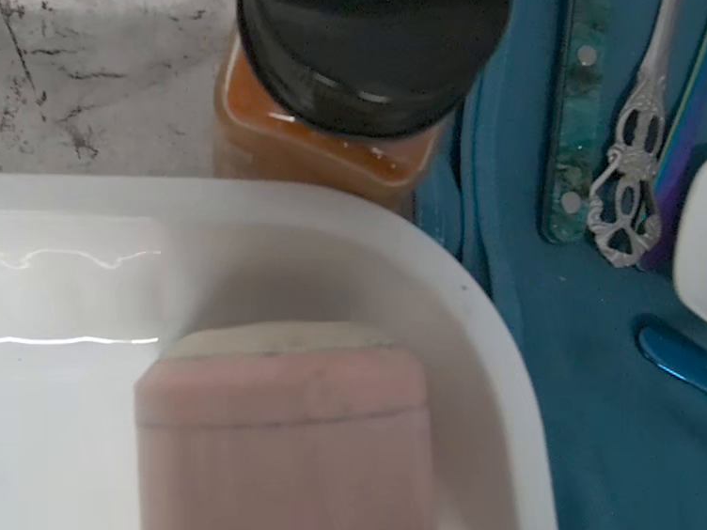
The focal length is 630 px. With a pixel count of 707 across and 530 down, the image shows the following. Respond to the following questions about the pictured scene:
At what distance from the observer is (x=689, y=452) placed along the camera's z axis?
0.203 m

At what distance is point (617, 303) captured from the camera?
0.212m

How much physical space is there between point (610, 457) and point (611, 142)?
9.6 centimetres

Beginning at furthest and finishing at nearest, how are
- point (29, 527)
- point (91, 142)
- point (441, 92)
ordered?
point (91, 142), point (29, 527), point (441, 92)

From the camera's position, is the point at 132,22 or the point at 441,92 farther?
the point at 132,22

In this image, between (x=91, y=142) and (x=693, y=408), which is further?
(x=693, y=408)

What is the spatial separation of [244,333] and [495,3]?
2.54 inches

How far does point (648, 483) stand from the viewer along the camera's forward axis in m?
0.193

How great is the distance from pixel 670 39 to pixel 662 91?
0.72 inches

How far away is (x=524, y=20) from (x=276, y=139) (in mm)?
138

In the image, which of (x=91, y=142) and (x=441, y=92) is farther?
(x=91, y=142)

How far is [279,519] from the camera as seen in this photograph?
0.315 ft

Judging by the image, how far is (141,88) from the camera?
195mm

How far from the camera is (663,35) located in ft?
0.753

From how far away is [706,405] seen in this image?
21.0 centimetres

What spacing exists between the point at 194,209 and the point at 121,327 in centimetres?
6.8

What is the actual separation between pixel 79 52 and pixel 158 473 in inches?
5.69

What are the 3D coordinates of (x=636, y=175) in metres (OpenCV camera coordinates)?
(0.088, -0.027, 0.218)

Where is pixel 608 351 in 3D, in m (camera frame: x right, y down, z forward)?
(0.076, 0.025, 0.207)

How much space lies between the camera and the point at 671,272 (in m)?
0.217

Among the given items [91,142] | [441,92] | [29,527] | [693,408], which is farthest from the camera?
[693,408]

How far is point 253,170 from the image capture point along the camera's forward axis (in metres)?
0.126

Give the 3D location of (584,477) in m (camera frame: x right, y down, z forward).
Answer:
(0.057, 0.050, 0.170)
